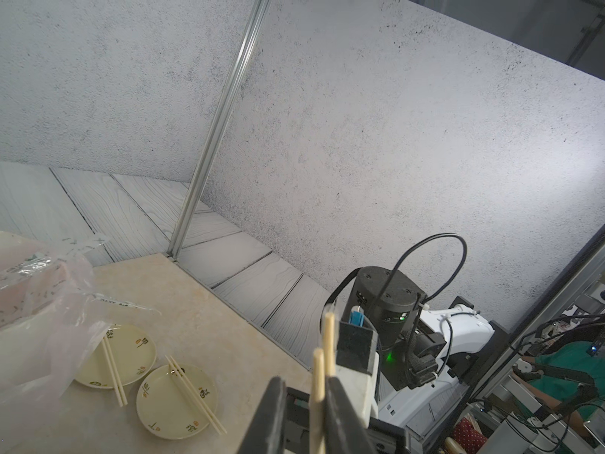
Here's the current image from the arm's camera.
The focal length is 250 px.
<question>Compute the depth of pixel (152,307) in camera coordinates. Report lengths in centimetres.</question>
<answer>approx. 64.9 cm</answer>
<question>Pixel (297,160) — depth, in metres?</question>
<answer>approx. 0.766 m</answer>
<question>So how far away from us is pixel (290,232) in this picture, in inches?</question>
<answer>approx. 31.4 in</answer>
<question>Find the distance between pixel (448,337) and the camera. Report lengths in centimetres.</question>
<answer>approx. 33.1 cm</answer>
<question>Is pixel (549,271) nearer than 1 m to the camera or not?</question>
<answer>yes</answer>
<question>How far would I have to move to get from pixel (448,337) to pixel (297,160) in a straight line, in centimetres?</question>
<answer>approx. 57.8 cm</answer>
